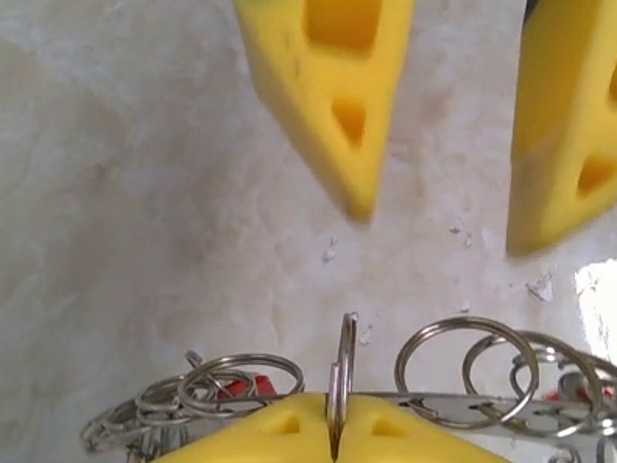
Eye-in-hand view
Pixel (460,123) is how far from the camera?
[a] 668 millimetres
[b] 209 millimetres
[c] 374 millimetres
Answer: c
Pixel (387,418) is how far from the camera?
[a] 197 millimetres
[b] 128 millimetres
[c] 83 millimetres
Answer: c
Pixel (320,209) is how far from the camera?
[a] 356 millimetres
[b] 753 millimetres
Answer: a
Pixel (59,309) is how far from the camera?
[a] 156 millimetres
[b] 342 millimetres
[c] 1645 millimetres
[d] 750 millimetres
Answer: b
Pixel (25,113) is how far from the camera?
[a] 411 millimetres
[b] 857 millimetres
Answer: a
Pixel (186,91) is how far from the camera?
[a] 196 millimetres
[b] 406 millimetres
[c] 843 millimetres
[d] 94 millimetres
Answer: b
